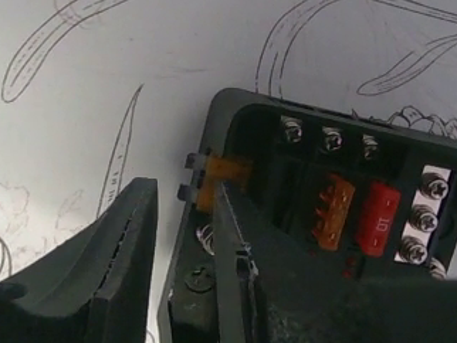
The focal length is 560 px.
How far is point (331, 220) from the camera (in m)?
0.150
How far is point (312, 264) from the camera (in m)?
0.089
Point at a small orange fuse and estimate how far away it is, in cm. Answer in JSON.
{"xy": [332, 210], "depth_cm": 14.9}
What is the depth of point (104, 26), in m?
0.162
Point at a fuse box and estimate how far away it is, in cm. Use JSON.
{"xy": [373, 196], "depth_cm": 15.3}
